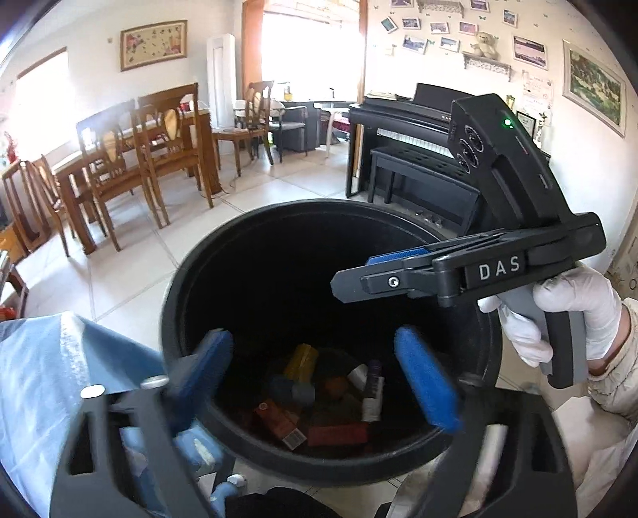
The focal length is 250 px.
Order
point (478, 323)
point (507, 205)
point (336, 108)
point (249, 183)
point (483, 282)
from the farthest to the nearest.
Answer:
1. point (336, 108)
2. point (249, 183)
3. point (478, 323)
4. point (507, 205)
5. point (483, 282)

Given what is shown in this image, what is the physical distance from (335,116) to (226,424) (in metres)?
3.501

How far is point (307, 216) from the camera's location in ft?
0.949

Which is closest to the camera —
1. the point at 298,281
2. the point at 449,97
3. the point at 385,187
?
the point at 298,281

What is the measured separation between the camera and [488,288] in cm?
9.3

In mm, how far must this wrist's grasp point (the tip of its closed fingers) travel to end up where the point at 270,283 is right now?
177

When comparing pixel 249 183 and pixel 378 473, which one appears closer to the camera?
pixel 378 473

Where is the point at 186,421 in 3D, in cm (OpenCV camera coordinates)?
(-4.3, 5.2, 6.2)

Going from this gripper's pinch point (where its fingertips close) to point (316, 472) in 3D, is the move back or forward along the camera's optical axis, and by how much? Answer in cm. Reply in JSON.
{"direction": "back", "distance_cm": 4.8}

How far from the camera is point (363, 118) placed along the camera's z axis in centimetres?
148.4

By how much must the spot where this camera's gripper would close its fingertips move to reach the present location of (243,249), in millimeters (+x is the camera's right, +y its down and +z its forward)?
(-74, -53, 124)

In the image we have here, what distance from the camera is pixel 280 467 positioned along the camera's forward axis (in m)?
0.084

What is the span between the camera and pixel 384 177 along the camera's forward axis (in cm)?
178.2

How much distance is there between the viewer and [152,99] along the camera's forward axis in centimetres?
102.1

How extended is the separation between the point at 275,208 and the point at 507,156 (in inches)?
9.13

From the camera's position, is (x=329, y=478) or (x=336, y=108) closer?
(x=329, y=478)

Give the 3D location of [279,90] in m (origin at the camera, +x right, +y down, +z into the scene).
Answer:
(-0.453, -2.323, 2.627)

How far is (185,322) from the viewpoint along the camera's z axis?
0.528ft

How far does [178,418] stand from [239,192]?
220.4cm

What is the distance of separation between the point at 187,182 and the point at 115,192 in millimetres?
1075

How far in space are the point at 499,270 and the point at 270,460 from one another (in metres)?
0.137

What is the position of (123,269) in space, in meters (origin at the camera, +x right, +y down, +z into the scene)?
(-1.247, 0.017, 1.264)

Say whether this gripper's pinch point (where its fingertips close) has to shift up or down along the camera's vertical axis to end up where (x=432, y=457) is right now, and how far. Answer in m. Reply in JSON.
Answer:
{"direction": "down", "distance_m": 0.064}

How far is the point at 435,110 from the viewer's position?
3.849 ft

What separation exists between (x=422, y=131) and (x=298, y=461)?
161.9 cm

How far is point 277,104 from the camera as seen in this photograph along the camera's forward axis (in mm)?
2281

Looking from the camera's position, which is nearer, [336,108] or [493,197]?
[493,197]
